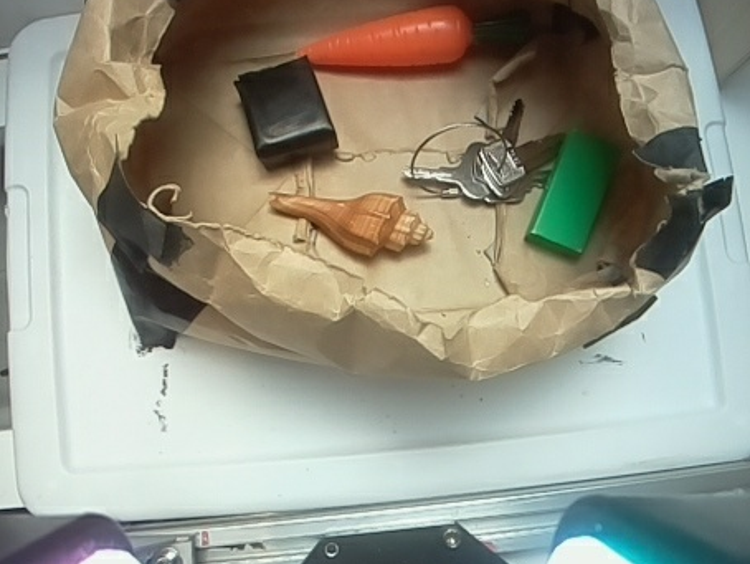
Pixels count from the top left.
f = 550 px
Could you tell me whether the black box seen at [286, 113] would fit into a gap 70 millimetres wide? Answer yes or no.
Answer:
yes
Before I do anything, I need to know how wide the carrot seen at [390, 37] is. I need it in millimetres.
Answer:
26 millimetres
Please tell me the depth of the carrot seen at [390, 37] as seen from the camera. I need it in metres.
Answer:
0.285 metres
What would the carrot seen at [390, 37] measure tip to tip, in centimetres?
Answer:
9.3 centimetres
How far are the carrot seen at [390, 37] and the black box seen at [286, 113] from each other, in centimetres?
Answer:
7.2 centimetres
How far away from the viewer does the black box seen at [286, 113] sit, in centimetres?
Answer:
27.8 centimetres
